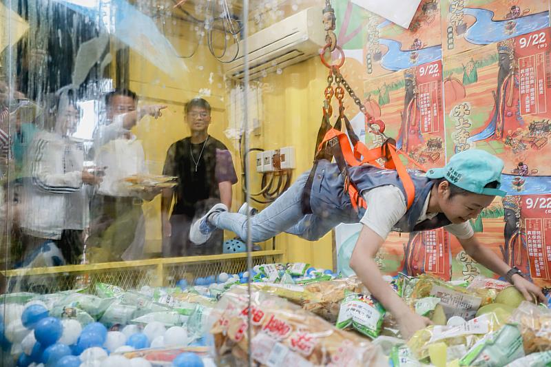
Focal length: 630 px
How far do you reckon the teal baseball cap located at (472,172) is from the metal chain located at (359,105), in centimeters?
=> Somewhere around 51.4 cm.
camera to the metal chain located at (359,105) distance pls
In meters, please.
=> The camera is 2.324 m from the metal chain located at (359,105).
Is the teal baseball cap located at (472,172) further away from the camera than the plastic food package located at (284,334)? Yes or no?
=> Yes
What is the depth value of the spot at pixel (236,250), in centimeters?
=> Approximately 161.2 cm.
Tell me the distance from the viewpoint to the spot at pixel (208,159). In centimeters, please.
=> Roughly 155.2 cm.
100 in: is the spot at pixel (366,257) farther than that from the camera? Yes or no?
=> No
